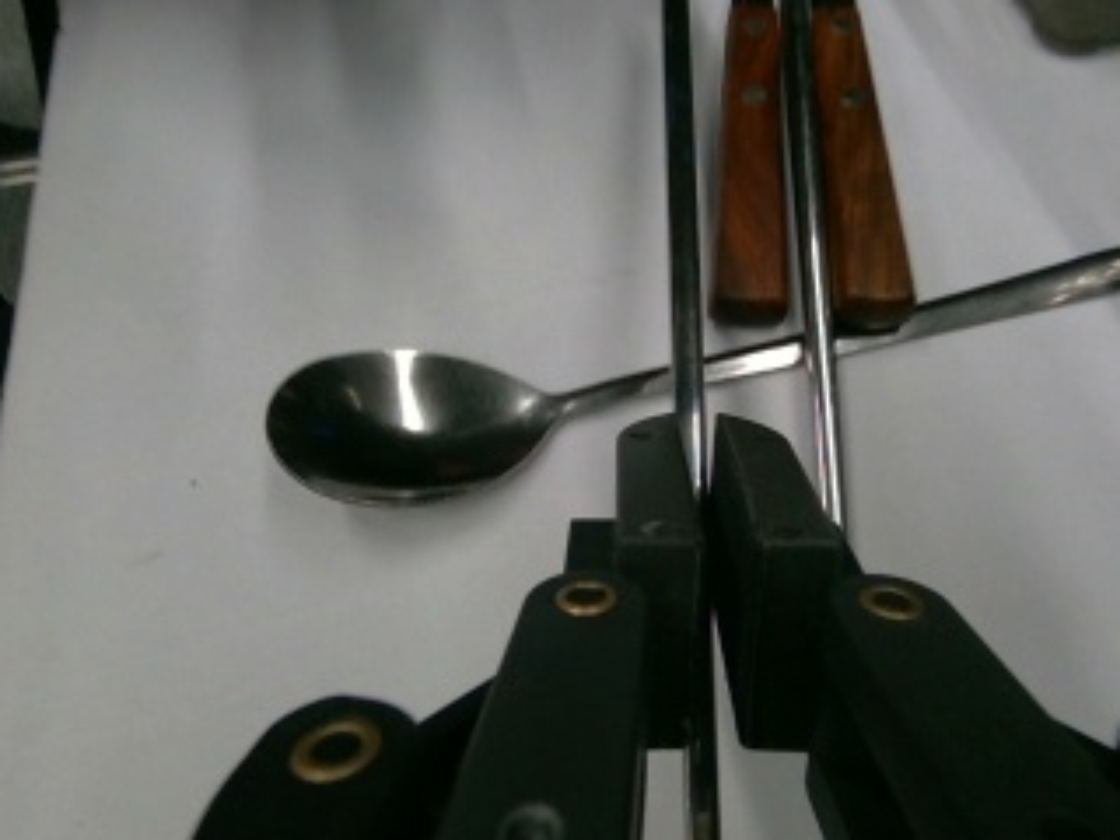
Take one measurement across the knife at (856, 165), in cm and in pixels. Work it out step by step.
Actual size ≈ 1.4 cm
Endpoints: (823, 168), (886, 163)
Size in the image = √((886 − 823)² + (168 − 163)²) = 63 px
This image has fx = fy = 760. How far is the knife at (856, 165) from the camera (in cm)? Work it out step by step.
Distance = focal length × actual size / size in the image = 760 × 1.4 / 63 = 16.9 cm
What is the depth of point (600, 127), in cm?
19.3
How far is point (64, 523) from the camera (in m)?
0.146
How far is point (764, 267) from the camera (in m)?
0.159
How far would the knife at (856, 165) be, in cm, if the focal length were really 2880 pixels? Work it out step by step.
Distance = focal length × actual size / size in the image = 2880 × 1.4 / 63 = 64.0 cm
